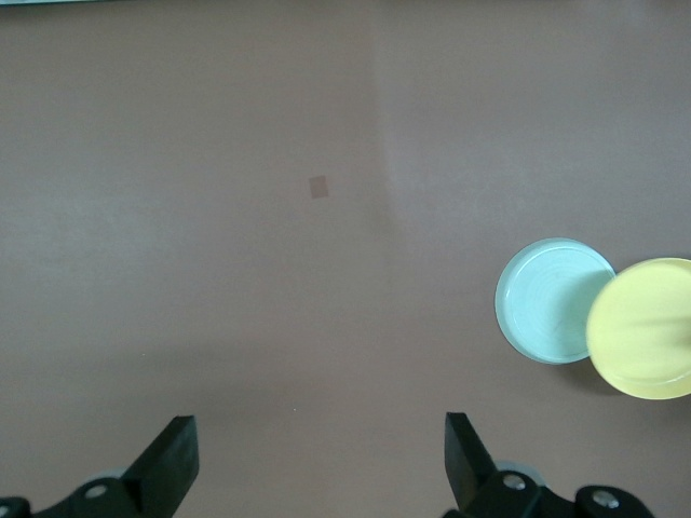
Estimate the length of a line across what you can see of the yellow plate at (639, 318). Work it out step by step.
True span ≈ 17.8 cm
Opposite edges: (638, 263), (638, 396)
Span in pixels = 396 − 263 = 133 px
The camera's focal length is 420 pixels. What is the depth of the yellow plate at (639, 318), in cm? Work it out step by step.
Distance = focal length × true span / span in pixels = 420 × 17.8 / 133 = 56.2 cm
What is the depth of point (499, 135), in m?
0.593
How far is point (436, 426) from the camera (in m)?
0.597
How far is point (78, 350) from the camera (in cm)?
59.2
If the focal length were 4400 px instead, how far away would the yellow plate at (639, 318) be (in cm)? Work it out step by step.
Distance = focal length × true span / span in pixels = 4400 × 17.8 / 133 = 588.9 cm
